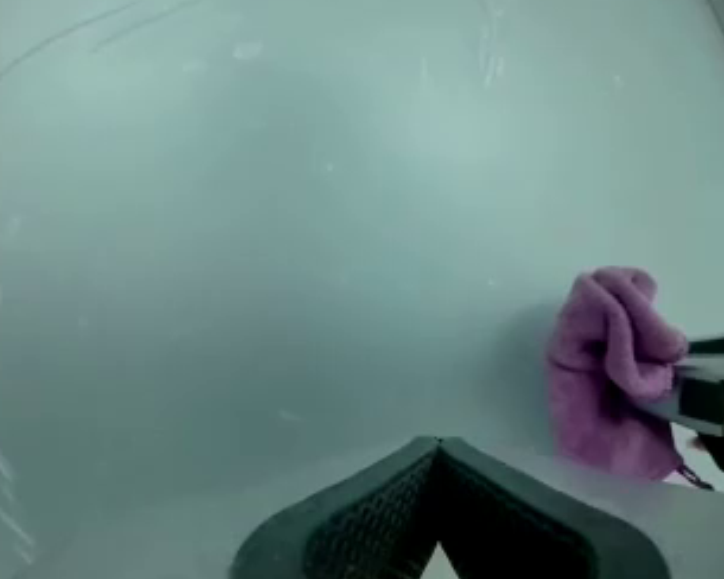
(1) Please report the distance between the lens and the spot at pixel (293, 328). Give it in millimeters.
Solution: 142 mm
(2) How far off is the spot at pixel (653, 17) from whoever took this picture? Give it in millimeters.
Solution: 295 mm
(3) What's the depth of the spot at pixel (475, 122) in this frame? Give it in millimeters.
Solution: 179 mm
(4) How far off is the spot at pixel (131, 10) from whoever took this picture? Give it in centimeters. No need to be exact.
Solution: 13 cm
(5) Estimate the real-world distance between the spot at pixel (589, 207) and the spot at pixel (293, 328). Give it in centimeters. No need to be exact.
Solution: 20 cm
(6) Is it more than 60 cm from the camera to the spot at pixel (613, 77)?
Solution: nope
